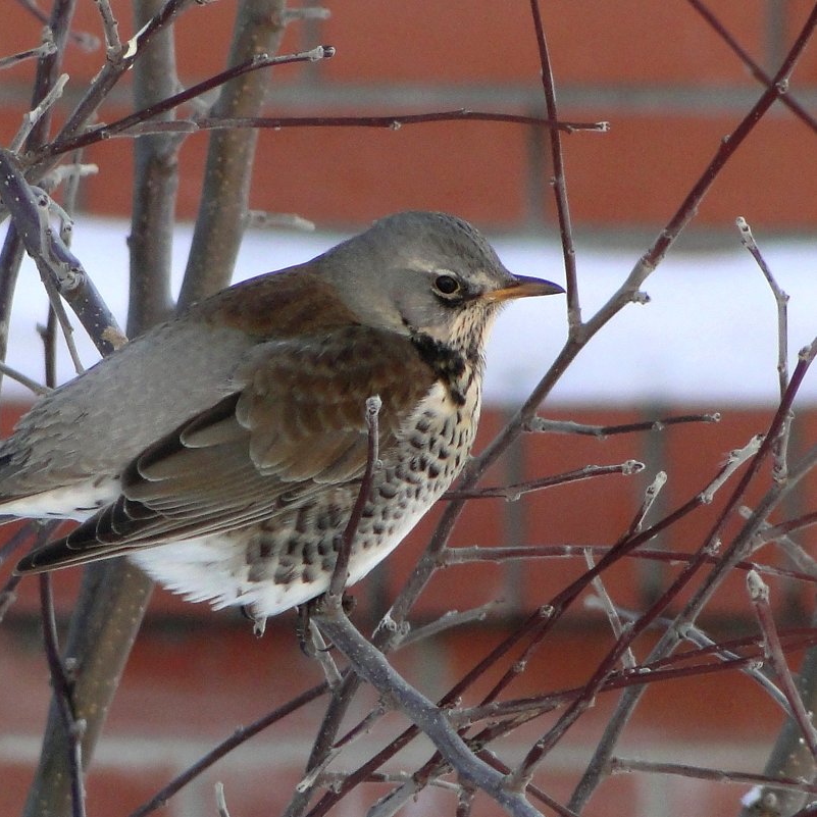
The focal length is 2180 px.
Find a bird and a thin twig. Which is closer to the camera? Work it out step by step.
Bird: at (248, 425), depth ≈ 71.9 cm
Thin twig: at (782, 340), depth ≈ 56.6 cm
Compare the depths: 56.6 < 71.9
Answer: thin twig
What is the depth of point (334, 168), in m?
0.92
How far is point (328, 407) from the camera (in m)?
0.72
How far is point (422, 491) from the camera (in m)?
0.72
